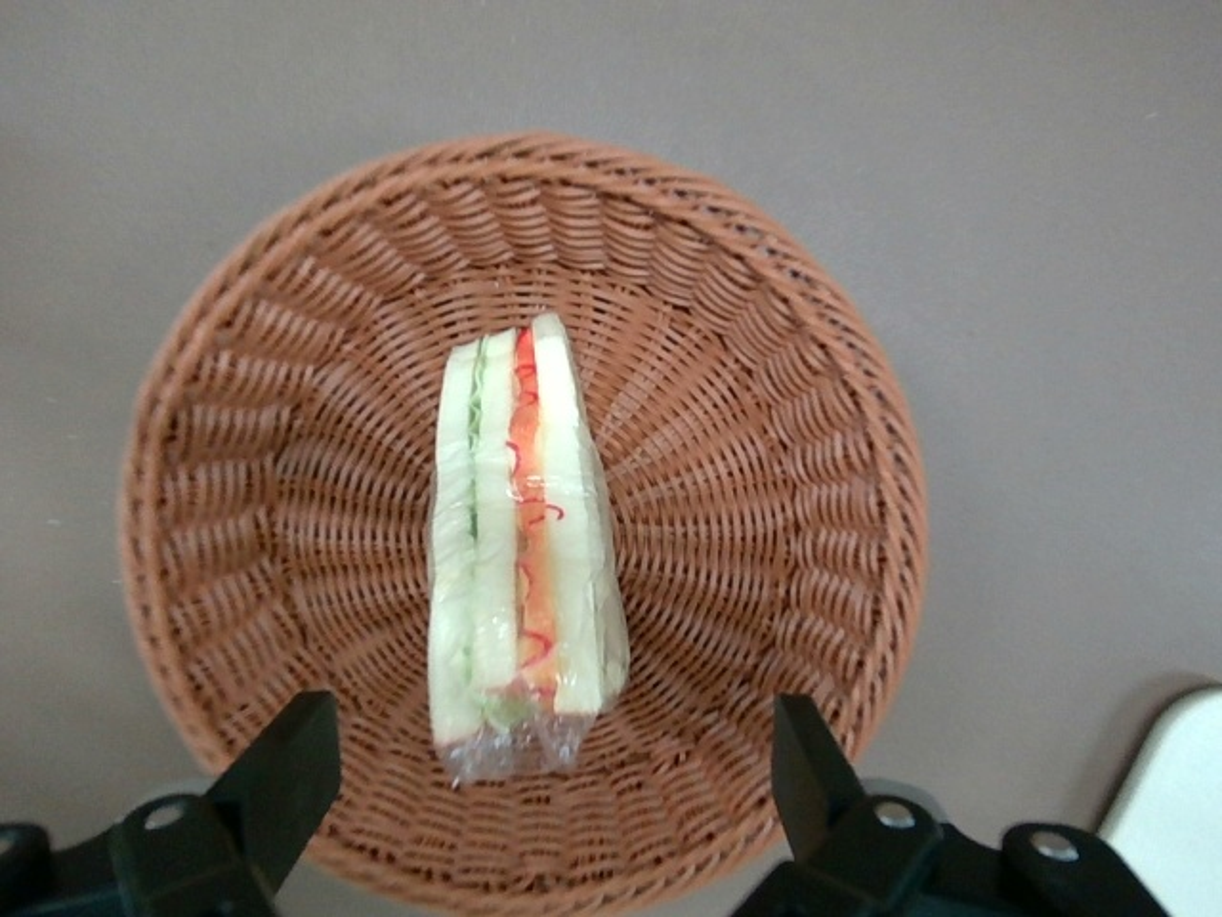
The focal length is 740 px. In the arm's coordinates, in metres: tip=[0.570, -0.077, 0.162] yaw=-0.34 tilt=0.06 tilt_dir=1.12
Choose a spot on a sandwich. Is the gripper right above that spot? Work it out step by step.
Sandwich: pixel (522, 554)
Spot straight below the gripper: (570, 645)
Gap right in the picture ~ -0.014 m
Gap up in the picture ~ 0.023 m
Picture right, in the arm's axes = (cos(yaw), sin(yaw)) = (cos(-0.34), sin(-0.34)) = (0.943, -0.333)
Picture up, in the arm's axes = (-sin(yaw), cos(yaw)) = (0.333, 0.943)
Move = gap right * picture right + gap up * picture up = -0.014 * (0.943, -0.333) + 0.023 * (0.333, 0.943) = (-0.006, 0.026) m
Goal = tip + move = (0.570, -0.077) + (-0.006, 0.026) = (0.564, -0.051) m
Length of the move = sqrt((-0.006)**2 + 0.026**2) = 0.027 m
Lined up (within 0.02 m)? 0.027 >= 0.02, so no
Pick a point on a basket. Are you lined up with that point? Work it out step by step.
Basket: pixel (764, 306)
Spot straight below the gripper: (570, 645)
Gap right in the picture ~ 0.069 m
Gap up in the picture ~ 0.099 m
Picture right, in the arm's axes = (cos(yaw), sin(yaw)) = (cos(-0.34), sin(-0.34)) = (0.943, -0.333)
Picture up, in the arm's axes = (-sin(yaw), cos(yaw)) = (0.333, 0.943)
Move = gap right * picture right + gap up * picture up = 0.069 * (0.943, -0.333) + 0.099 * (0.333, 0.943) = (0.098, 0.070) m
Goal = tip + move = (0.570, -0.077) + (0.098, 0.070) = (0.668, -0.007) m
Length of the move = sqrt(0.098**2 + 0.070**2) = 0.120 m
Lined up (within 0.02 m)? 0.120 >= 0.02, so no
